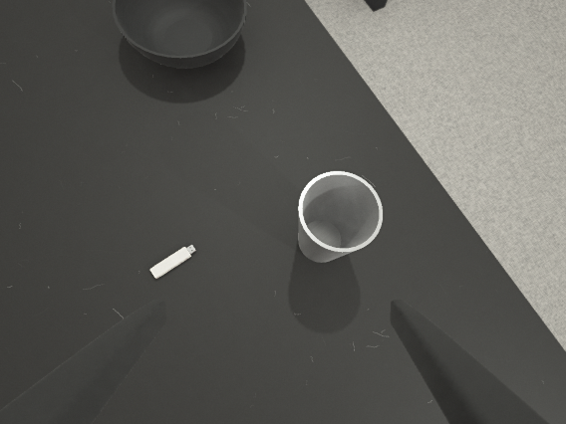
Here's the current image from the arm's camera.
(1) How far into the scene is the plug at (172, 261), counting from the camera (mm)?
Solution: 367
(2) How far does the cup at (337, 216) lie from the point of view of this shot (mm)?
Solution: 375
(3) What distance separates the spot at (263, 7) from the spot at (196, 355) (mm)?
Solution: 444
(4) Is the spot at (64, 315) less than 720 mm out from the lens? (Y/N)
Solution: Y.
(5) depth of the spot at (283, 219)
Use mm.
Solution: 396
